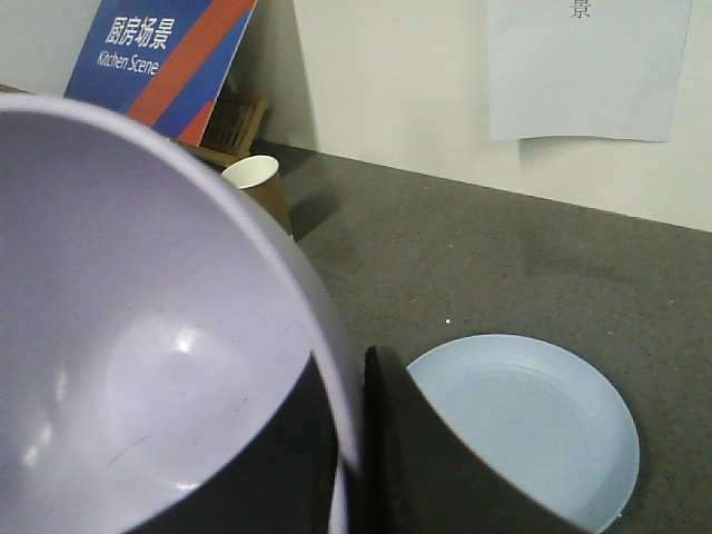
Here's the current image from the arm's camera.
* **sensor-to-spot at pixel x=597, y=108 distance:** 66.4 cm
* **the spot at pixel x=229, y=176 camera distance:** 79.9 cm
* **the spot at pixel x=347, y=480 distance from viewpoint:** 8.9 cm
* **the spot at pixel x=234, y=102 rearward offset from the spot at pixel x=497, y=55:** 46.3 cm
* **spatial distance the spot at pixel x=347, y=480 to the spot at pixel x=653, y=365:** 54.4 cm
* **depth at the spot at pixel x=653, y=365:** 54.1 cm
